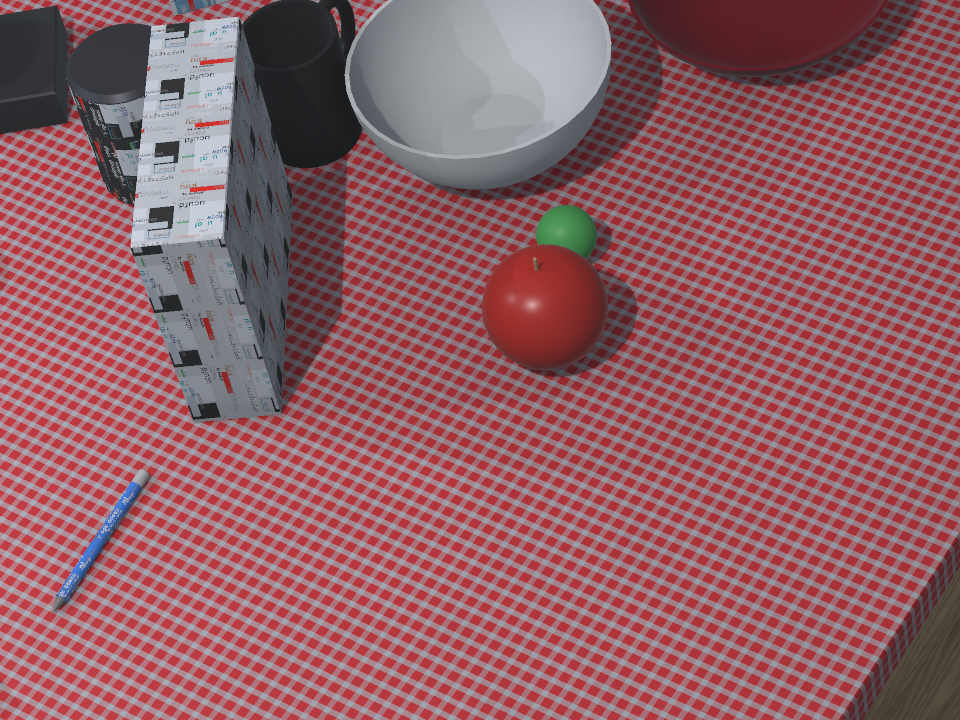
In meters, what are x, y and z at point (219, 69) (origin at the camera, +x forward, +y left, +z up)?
(1.978, 0.164, 0.183)

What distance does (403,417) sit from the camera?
6.575 feet

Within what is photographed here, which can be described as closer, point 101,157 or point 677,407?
point 677,407

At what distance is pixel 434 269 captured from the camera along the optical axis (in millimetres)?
2079

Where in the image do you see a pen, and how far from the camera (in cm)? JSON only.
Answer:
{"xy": [101, 538], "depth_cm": 197.0}

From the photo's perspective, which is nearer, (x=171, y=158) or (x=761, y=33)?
(x=171, y=158)

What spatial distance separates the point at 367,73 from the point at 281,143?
0.076 meters

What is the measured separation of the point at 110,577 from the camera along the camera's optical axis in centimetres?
195.9

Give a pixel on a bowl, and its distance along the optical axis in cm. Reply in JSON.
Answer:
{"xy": [479, 85], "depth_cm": 217.0}

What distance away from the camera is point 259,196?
79.40 inches

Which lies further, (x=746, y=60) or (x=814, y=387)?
(x=746, y=60)

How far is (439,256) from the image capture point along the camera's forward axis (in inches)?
82.10

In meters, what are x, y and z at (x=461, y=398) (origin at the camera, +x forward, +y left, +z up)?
(2.007, 0.012, -0.025)

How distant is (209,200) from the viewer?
190.8 cm

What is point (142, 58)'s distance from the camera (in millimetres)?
2087

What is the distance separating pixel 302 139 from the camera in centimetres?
213.2

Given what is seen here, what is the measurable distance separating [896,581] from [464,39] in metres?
0.530

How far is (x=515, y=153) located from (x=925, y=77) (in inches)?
11.63

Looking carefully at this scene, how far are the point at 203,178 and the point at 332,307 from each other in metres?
0.184
